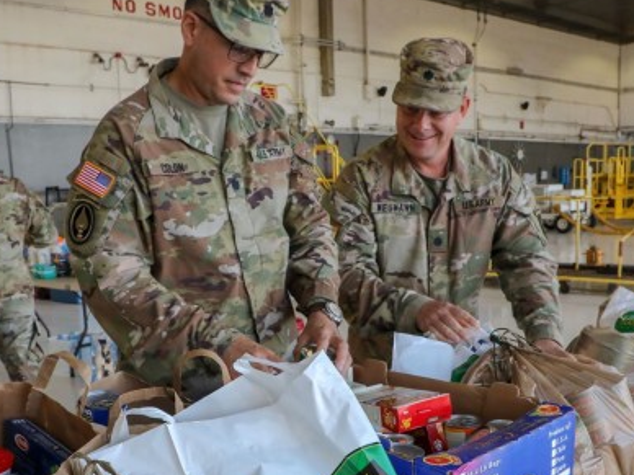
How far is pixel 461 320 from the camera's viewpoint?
5.58ft

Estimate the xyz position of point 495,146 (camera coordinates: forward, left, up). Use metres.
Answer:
(17.17, -4.13, 2.10)

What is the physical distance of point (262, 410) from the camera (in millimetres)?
911

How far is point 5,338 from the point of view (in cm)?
402

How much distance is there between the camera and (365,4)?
1409 centimetres

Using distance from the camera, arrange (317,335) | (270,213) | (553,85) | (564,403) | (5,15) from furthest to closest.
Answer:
(553,85), (5,15), (270,213), (317,335), (564,403)

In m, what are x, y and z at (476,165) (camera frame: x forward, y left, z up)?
(2.21, -0.47, 0.21)

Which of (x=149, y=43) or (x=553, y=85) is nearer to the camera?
(x=149, y=43)

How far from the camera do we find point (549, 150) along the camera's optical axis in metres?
18.7

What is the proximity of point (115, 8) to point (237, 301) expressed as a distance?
10.1 meters

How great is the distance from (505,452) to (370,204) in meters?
1.34

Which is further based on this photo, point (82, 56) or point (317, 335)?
point (82, 56)

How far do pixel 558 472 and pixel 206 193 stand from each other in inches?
39.1

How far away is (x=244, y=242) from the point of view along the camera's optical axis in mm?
1755

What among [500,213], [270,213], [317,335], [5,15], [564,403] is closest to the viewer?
[564,403]

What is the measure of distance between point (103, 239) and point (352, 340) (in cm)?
95

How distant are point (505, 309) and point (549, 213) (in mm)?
5425

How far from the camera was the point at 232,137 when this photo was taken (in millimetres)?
1755

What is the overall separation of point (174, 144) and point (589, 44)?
66.7 feet

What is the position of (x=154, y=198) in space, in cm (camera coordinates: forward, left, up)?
(165, 35, 8)

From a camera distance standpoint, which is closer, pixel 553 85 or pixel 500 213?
pixel 500 213

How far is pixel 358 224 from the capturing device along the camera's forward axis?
2.19 metres

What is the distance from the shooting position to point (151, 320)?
58.9 inches
